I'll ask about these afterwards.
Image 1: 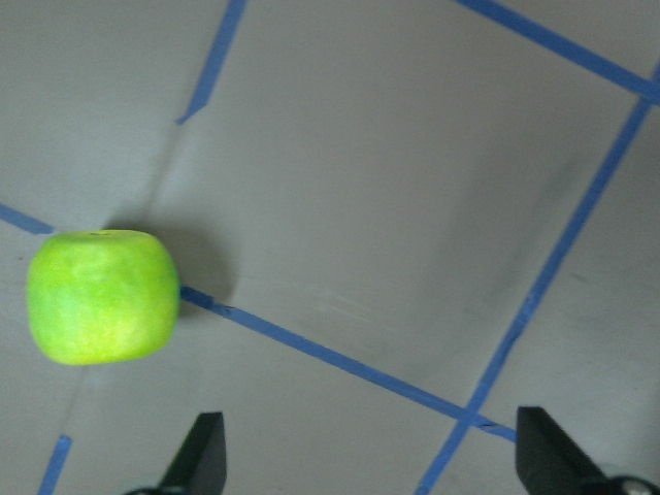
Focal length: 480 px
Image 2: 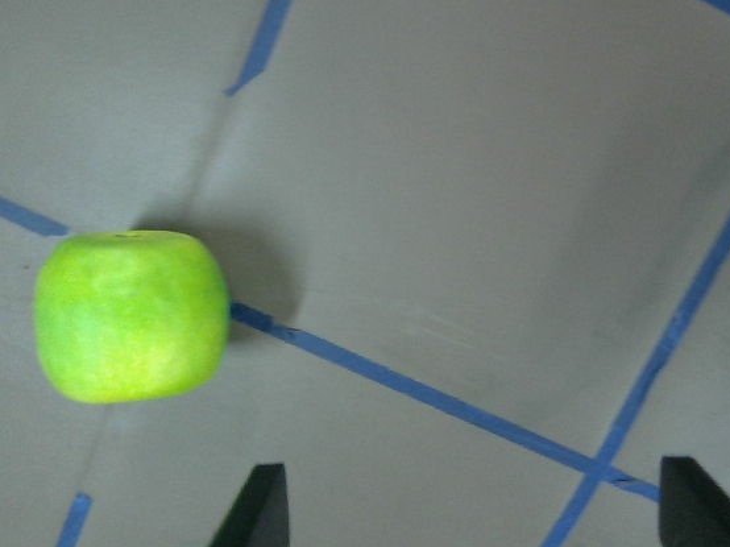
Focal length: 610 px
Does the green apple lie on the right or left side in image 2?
left
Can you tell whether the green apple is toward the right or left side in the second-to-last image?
left
